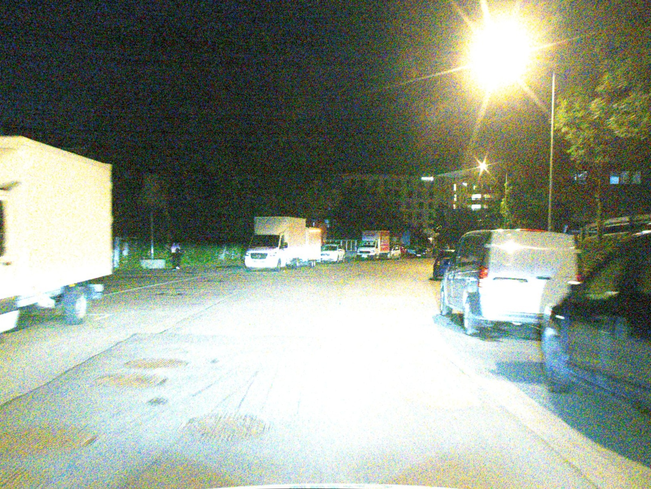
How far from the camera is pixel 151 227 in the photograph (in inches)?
1513

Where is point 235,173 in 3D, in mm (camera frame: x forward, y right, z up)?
(41893, -5751, 4318)

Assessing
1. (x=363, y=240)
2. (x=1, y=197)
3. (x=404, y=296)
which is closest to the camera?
(x=1, y=197)

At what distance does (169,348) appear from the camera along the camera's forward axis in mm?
10059

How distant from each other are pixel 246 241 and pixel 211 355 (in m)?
34.6

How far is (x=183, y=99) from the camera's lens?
36.6 meters

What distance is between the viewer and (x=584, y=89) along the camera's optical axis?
24988mm

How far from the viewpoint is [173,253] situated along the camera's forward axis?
36.4 m

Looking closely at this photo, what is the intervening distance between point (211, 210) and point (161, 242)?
737 centimetres

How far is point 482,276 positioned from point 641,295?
18.7ft

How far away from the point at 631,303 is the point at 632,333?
0.26 metres

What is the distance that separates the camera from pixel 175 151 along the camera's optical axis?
3693cm

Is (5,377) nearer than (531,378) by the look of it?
Yes

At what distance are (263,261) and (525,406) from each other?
3139 centimetres

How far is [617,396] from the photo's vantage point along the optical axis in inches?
237

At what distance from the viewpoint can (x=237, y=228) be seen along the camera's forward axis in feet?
150

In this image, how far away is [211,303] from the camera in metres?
17.9

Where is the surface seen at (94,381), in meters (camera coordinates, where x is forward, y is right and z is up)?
(7.62, -2.70, -1.53)

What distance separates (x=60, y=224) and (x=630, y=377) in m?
8.93

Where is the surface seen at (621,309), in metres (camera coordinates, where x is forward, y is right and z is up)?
(6.10, 2.71, -0.56)

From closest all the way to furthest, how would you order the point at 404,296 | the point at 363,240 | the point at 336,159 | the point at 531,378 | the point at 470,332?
the point at 531,378, the point at 470,332, the point at 404,296, the point at 336,159, the point at 363,240

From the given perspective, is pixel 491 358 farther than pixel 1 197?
Yes

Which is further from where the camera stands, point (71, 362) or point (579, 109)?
point (579, 109)
